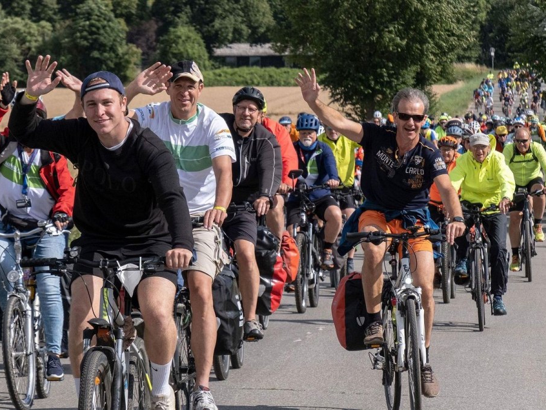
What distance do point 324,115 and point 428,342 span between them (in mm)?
1595

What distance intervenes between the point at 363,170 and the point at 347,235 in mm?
707

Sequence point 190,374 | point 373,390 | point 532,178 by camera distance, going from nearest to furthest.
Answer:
point 190,374 < point 373,390 < point 532,178

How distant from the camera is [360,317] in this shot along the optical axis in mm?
6811

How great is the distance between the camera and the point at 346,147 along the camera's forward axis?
542 inches

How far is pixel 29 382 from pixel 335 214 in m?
5.84

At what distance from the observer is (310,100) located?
7.12m

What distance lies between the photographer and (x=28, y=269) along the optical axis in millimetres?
7744

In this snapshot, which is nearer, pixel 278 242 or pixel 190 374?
pixel 190 374

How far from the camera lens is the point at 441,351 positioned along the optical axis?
29.4 ft

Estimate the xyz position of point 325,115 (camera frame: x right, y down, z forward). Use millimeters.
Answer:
(339, -575, 6981)

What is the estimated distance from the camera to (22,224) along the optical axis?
765 centimetres

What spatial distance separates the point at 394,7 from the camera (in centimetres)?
4721

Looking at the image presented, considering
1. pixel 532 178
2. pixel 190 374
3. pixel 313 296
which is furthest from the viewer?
pixel 532 178

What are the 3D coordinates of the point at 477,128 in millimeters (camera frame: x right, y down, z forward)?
(2341, -874, 12329)

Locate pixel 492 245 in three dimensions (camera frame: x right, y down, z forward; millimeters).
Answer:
(2267, 413, 11112)

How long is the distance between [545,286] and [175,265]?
8.96 meters

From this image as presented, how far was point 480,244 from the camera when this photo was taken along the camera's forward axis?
35.3 ft

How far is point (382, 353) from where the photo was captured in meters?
6.62

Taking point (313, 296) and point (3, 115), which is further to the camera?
point (313, 296)

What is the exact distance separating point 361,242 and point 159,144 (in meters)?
1.83

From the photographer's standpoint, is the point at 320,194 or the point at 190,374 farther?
the point at 320,194

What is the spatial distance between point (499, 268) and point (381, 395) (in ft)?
13.1
